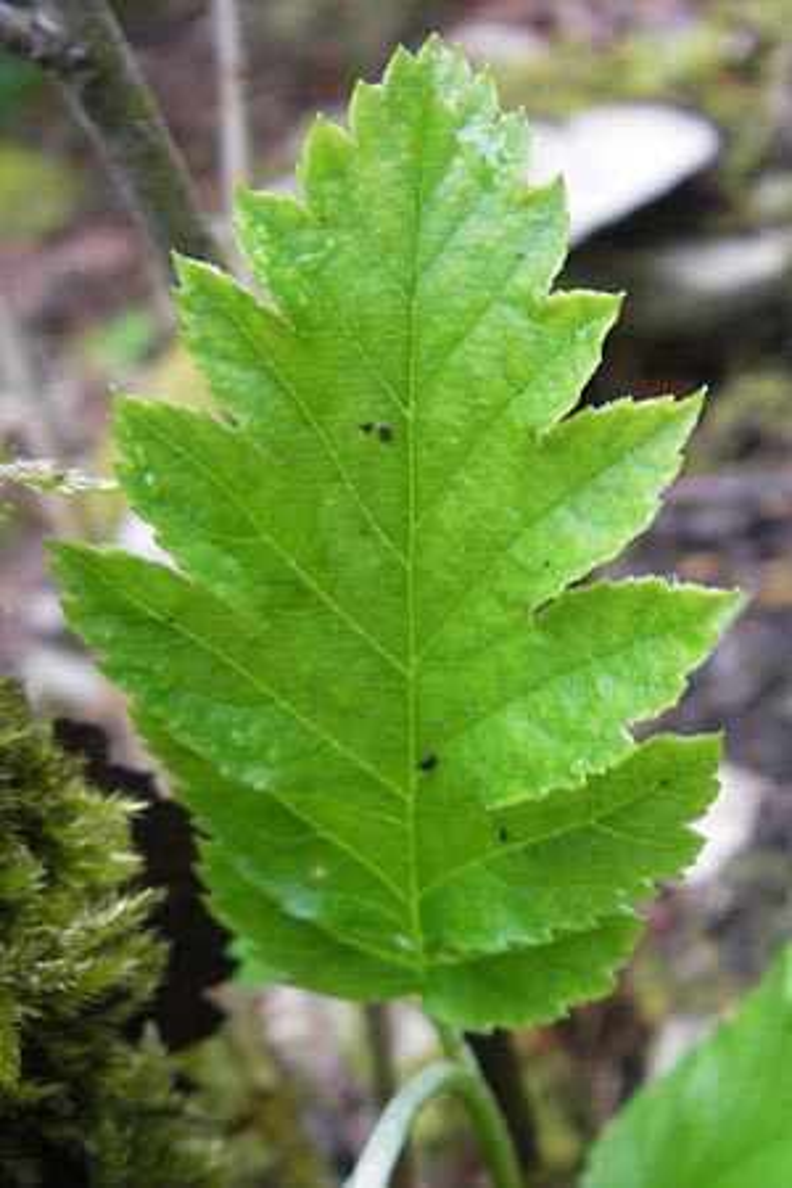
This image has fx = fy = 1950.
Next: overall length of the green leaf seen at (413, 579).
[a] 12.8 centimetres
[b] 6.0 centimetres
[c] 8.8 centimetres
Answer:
[c] 8.8 centimetres
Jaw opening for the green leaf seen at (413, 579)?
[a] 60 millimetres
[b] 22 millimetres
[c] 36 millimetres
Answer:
[a] 60 millimetres
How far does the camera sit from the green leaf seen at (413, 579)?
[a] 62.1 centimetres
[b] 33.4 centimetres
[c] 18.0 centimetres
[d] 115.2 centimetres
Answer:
[c] 18.0 centimetres
